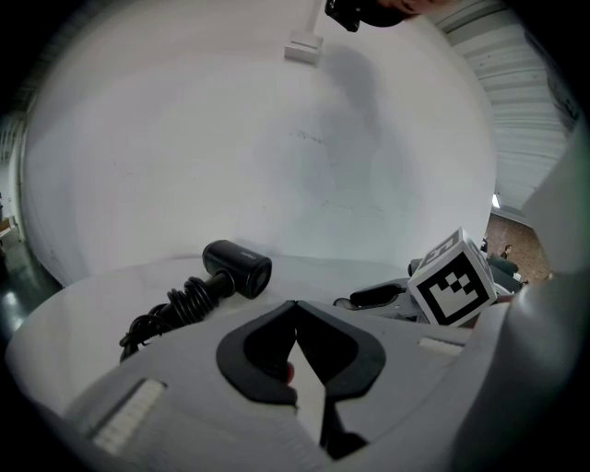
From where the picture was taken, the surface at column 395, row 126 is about 30.8cm away.
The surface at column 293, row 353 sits 14.5cm from the camera.
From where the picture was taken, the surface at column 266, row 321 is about 7.3cm away.
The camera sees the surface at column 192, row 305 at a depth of 13.0cm.
